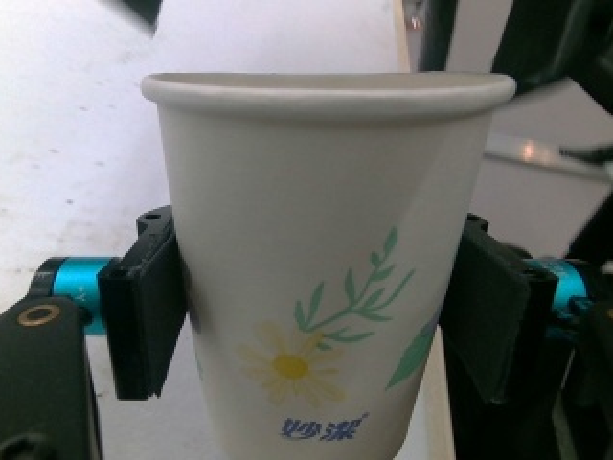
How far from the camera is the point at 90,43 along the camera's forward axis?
0.318 m

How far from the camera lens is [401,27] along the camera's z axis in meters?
0.389

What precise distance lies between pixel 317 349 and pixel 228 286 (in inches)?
0.77

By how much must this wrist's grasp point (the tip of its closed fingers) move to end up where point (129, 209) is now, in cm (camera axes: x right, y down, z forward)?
(-10.2, -1.9, 11.7)

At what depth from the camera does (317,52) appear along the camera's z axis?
0.346m

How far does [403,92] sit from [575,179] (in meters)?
1.292

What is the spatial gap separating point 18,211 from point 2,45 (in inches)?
6.89

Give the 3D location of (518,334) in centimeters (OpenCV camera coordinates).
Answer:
(3.8, 1.9, 7.8)

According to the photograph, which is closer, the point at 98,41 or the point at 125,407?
the point at 125,407

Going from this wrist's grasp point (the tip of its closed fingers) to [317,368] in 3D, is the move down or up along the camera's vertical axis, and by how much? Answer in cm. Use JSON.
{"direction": "down", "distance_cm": 1.8}

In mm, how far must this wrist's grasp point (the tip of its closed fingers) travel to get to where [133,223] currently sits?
149

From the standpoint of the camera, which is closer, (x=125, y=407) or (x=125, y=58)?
(x=125, y=407)

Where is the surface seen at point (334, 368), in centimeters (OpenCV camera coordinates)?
(0.5, 2.6, 7.8)

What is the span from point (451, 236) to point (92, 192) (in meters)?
0.220

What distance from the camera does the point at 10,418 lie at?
45 mm

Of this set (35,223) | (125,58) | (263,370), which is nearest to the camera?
(263,370)

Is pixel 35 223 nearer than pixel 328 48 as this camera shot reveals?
Yes

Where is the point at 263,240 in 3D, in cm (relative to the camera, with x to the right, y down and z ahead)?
(-0.7, 0.2, 6.7)

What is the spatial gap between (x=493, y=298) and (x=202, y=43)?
325 millimetres

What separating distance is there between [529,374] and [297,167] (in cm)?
6.0

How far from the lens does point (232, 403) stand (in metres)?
0.087

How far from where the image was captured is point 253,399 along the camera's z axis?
0.083 meters

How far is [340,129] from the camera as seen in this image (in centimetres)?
5.8

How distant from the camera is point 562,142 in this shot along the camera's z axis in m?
1.216

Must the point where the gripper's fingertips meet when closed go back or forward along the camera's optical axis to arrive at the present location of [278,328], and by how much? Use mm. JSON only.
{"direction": "back", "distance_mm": 40}

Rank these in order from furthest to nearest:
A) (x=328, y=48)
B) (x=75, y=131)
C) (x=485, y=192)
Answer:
(x=485, y=192) > (x=328, y=48) > (x=75, y=131)

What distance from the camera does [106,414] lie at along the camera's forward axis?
16.9cm
